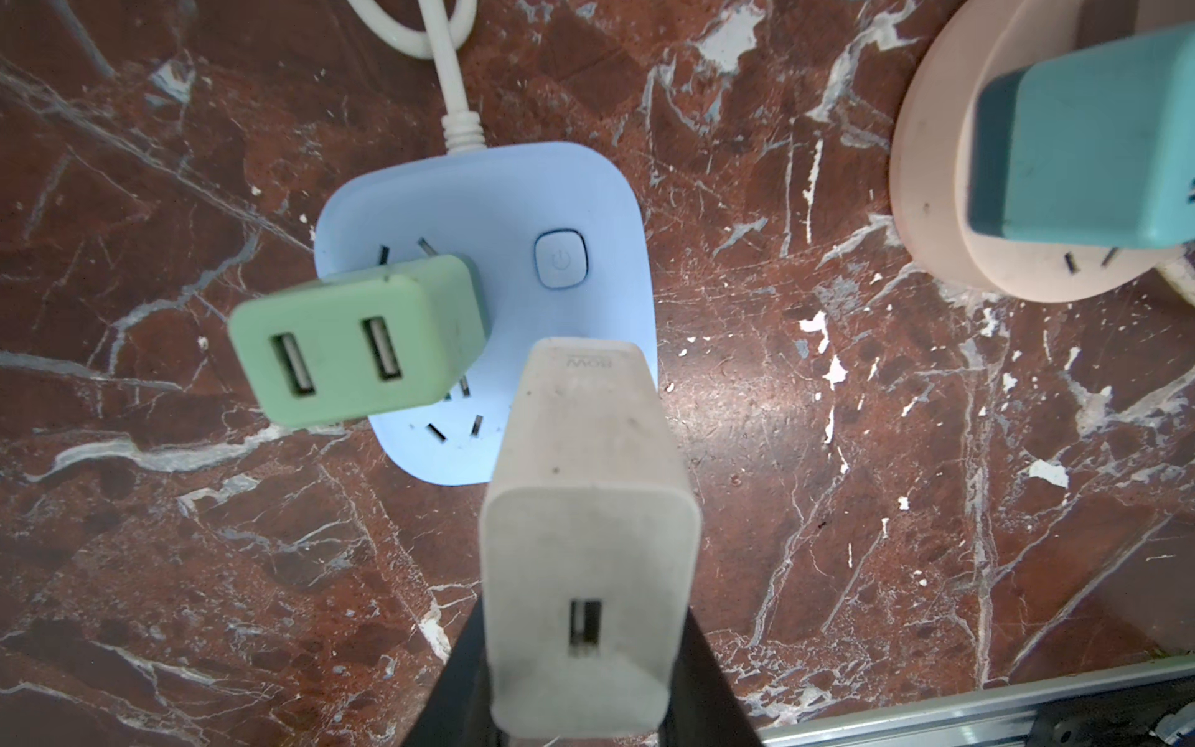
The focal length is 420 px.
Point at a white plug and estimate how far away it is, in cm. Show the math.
Position in the image: (585, 517)
Endpoints: (479, 538), (700, 538)
Span in pixels = 700 - 479 = 221 px
Actual span ≈ 3.1 cm
Depth = focal length × actual span / span in pixels = 420 × 3.1 / 221 = 5.9 cm
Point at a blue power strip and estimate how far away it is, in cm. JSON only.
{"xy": [492, 193], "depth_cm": 11.8}
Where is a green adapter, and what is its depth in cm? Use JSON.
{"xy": [361, 343], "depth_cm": 8.3}
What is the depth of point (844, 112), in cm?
14.5
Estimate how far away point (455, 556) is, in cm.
19.7
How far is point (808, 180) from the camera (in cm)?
15.2
